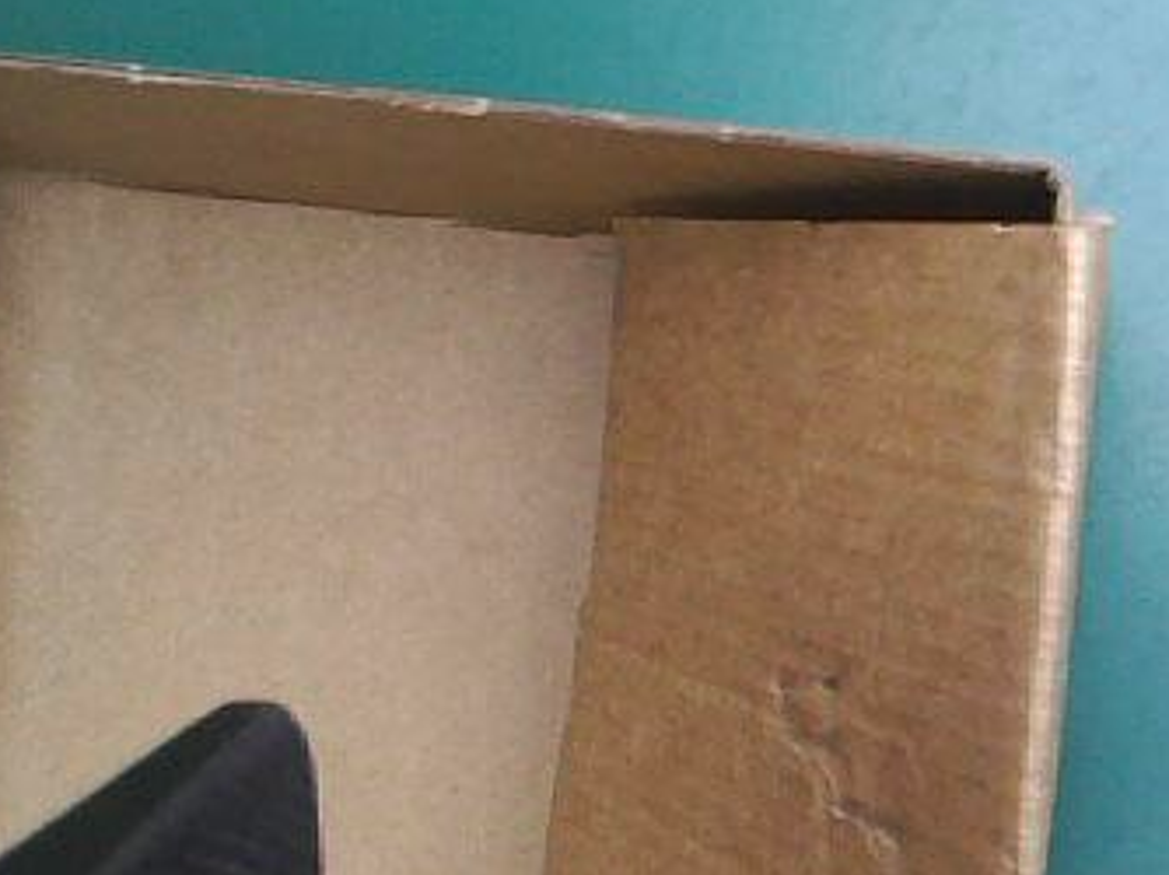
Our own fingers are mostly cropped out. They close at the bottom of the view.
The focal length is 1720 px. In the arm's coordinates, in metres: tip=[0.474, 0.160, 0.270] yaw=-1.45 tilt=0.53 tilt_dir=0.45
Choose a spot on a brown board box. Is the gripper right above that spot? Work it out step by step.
Brown board box: at (575, 481)
Where the gripper would land: (974, 759)
Offset right in the image: about -0.084 m
Offset up in the image: about 0.038 m
Image right, in the arm's axes = (cos(yaw), sin(yaw)) = (cos(-1.45), sin(-1.45)) = (0.121, -0.993)
Image up, in the arm's axes = (-sin(yaw), cos(yaw)) = (0.993, 0.121)
Move = offset right * image right + offset up * image up = -0.084 * (0.121, -0.993) + 0.038 * (0.993, 0.121) = (0.028, 0.088) m
Target = tip + move = (0.474, 0.160) + (0.028, 0.088) = (0.502, 0.248) m
Distance to move = sqrt(0.028^2 + 0.088^2) = 0.092 m
Lined up (within 0.02 m)? 0.092 >= 0.02, so no
